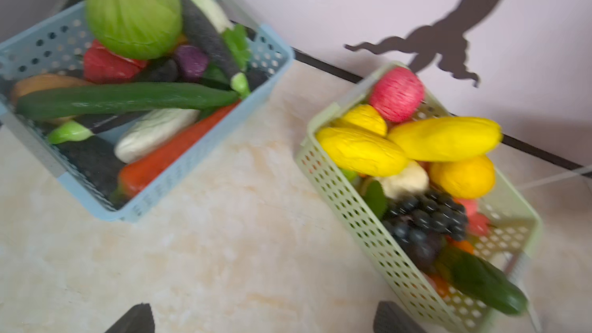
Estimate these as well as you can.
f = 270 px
Prompt: Which word wrongly describes where the wrinkled yellow fruit at pixel (465, 178) is relative to the cucumber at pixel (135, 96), left or right?
Response: left

Prompt: From the camera's view, a person staring at the cucumber hears 'look at the wrinkled yellow fruit at pixel (465, 178)'. Which way do they turn, right or left?
Response: right

